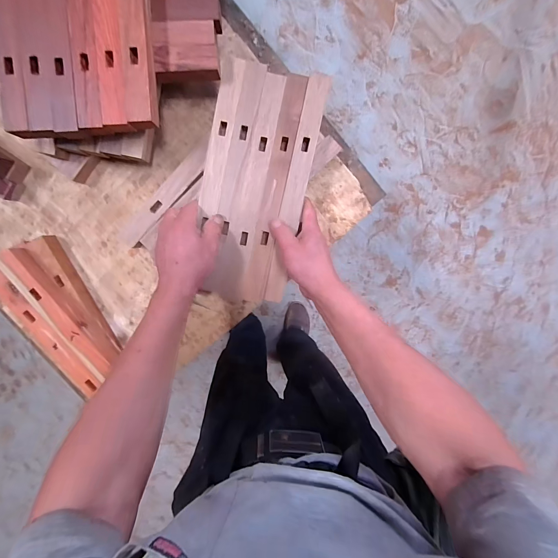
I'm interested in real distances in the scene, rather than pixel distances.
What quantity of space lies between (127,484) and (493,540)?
11.68 inches

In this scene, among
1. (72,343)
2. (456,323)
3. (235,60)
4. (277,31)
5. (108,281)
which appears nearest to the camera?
(235,60)

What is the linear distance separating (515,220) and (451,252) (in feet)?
0.933

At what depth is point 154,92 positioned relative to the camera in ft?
1.189

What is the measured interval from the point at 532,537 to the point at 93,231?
1.967ft

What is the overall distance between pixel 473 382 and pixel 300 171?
52.82 inches

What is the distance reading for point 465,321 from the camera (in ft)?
4.270

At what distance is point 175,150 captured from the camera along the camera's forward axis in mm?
474

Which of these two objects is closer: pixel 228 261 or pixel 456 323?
pixel 228 261

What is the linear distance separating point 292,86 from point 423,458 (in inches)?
18.37

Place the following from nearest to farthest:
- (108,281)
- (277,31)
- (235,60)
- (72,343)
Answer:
(235,60) < (72,343) < (108,281) < (277,31)

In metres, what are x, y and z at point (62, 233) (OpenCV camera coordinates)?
(-0.354, -0.076, 0.483)

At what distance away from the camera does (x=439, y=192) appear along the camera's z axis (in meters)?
1.209

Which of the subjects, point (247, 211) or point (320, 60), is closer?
point (247, 211)

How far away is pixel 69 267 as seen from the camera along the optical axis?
0.483 metres

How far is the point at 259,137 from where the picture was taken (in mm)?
418

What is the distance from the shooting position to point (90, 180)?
18.48 inches

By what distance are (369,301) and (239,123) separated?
1016mm

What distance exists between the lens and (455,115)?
45.69 inches

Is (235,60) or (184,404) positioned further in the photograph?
(184,404)

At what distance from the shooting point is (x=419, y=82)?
3.754 ft

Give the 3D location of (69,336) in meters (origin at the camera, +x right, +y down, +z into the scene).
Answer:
(-0.311, 0.084, 0.447)

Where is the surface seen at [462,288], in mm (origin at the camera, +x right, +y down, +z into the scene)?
(756, 33, 1279)
